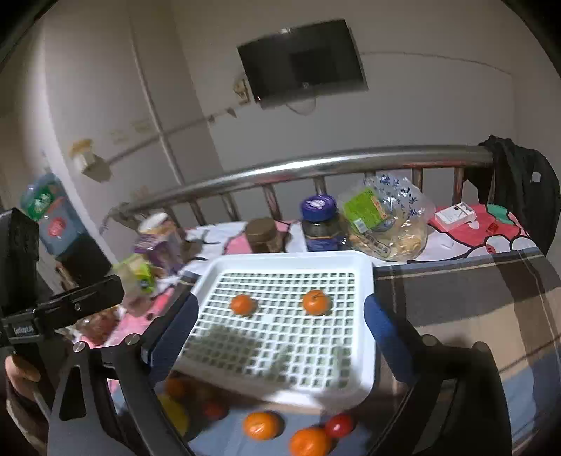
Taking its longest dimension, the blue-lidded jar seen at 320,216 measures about 10 cm.
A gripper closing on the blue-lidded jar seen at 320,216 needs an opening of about 7 cm.
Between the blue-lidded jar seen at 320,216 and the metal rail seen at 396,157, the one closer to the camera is the blue-lidded jar.
